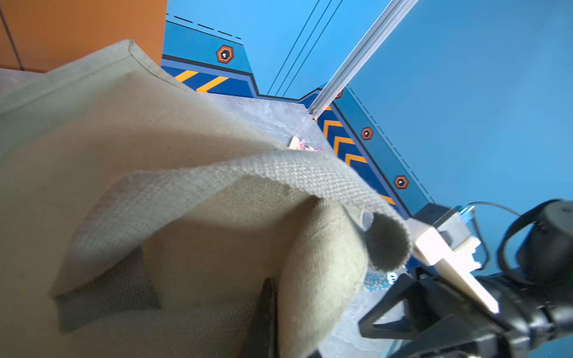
From the camera, how far is the spot at pixel [452, 36]? Measure in millimeters. Use a full sentence.
The camera is separated from the spot at pixel [452, 36] by 530 millimeters.
Can you tell me which is farther away, the spot at pixel [394, 328] or the spot at pixel [402, 141]? Use a full sentence.
Between the spot at pixel [394, 328] and the spot at pixel [402, 141], the object deeper in the scene is the spot at pixel [402, 141].
From the camera, how far is the spot at pixel [83, 39]? Measure in millimeters. Use a full sentence.
The estimated depth of the spot at pixel [83, 39] from the camera is 341 millimeters.
Which of the spot at pixel [506, 163] or the spot at pixel [433, 79] is the shorter distance from the camera? Use a full sentence.
Comparing the spot at pixel [506, 163] and the spot at pixel [433, 79], the smaller distance from the camera belongs to the spot at pixel [506, 163].
